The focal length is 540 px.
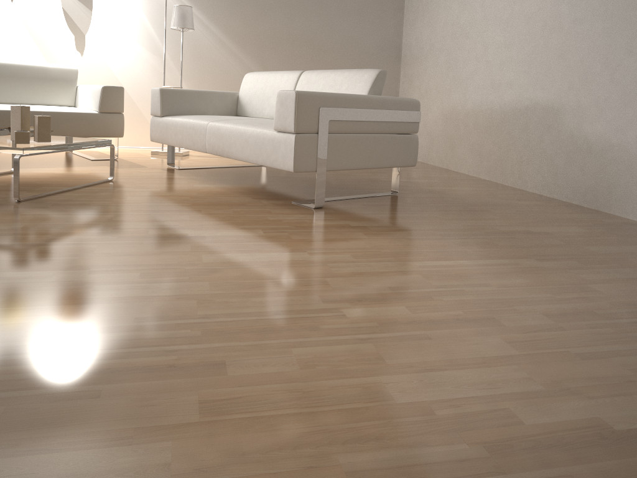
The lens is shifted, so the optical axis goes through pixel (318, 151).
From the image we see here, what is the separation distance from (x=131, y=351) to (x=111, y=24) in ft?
15.2

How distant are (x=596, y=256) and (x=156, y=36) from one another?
441 centimetres

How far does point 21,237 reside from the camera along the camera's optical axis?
1928 millimetres

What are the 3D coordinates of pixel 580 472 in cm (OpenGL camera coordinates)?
(39, -47, -80)

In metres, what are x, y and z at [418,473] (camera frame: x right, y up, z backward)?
(0.14, -0.46, -0.79)

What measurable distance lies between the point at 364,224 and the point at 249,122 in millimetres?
1022

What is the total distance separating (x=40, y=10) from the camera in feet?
16.4

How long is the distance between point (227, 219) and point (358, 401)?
149 centimetres

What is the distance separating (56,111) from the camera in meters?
3.89

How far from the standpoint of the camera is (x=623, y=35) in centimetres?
292

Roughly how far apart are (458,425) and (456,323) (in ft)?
1.46

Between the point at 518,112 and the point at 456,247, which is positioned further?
the point at 518,112

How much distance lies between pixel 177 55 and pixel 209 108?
61.4 inches

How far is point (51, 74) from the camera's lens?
4.42 metres

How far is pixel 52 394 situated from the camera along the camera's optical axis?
3.09ft

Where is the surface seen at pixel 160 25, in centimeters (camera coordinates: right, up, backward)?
(-153, 122, -527)

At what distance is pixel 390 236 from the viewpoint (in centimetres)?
221

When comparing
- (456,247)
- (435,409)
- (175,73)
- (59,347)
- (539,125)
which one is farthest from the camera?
(175,73)

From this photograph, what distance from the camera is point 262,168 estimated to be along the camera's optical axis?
4.18 meters

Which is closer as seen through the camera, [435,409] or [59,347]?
[435,409]

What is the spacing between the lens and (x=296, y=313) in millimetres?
1353

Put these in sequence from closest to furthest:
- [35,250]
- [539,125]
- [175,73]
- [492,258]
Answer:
1. [35,250]
2. [492,258]
3. [539,125]
4. [175,73]

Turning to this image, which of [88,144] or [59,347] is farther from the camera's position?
[88,144]
